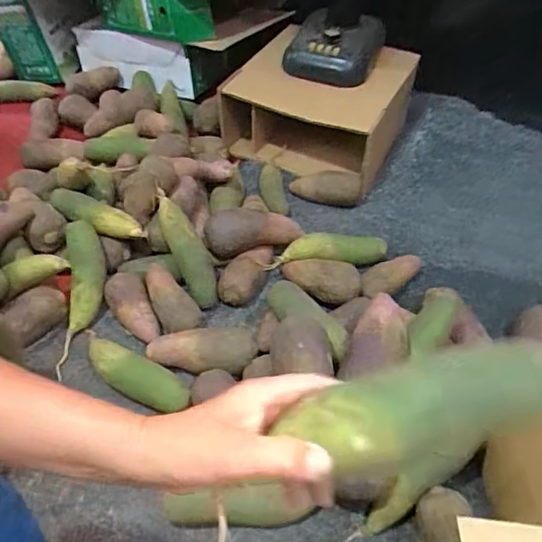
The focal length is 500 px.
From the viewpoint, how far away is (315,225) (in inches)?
42.09

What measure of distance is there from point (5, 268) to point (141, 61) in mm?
641

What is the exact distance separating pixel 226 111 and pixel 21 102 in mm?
543

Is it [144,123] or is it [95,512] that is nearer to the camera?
[95,512]

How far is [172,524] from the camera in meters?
0.651

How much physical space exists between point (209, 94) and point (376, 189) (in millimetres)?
482

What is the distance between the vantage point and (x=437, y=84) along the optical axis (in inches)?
46.95

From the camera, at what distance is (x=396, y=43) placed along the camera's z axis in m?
1.091

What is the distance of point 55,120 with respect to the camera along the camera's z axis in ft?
3.906

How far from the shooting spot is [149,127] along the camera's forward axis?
1037 mm

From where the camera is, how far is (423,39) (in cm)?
110.6

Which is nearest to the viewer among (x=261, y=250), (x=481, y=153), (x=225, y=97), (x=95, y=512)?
(x=95, y=512)

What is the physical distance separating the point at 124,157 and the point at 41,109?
1.190 feet

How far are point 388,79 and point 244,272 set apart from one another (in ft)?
1.937

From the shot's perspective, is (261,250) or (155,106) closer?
(261,250)

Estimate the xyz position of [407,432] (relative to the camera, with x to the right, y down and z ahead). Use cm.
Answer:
(7.5, 8.9, 27.7)

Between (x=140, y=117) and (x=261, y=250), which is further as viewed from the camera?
(x=140, y=117)

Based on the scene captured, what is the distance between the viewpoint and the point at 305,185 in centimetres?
108.7

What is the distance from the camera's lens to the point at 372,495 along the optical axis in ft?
2.033

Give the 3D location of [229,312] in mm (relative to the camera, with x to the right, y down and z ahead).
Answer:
(-74, 74, 885)

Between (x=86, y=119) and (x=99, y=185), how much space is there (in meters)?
0.300

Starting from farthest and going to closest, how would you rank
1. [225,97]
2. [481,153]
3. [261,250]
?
[481,153] → [225,97] → [261,250]

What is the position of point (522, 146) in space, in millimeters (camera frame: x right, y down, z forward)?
(570, -282, 1140)
